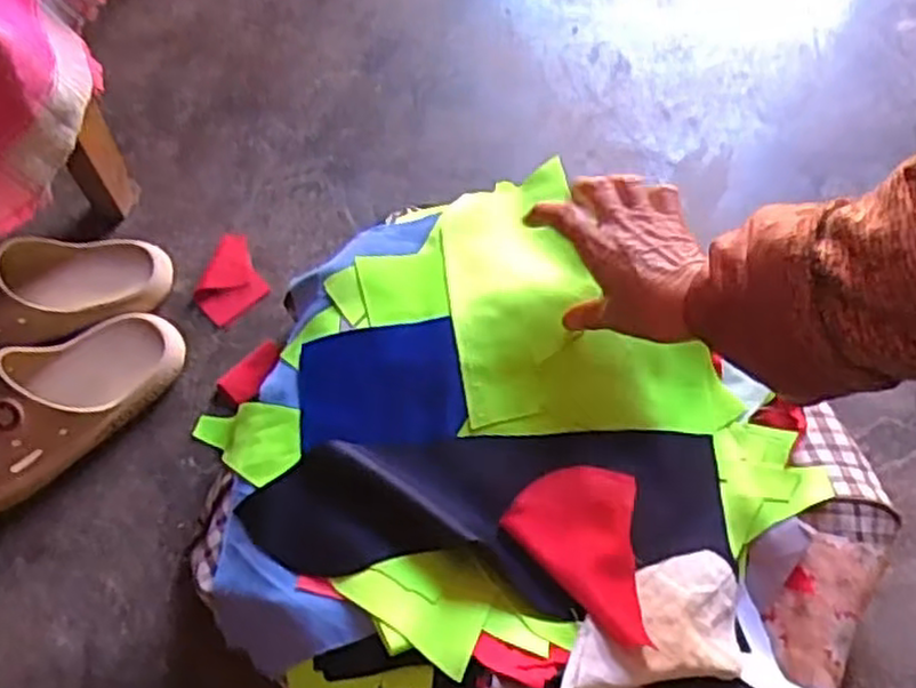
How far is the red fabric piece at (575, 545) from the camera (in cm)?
53.9
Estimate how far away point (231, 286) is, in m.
0.764
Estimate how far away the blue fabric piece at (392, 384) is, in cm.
60.2
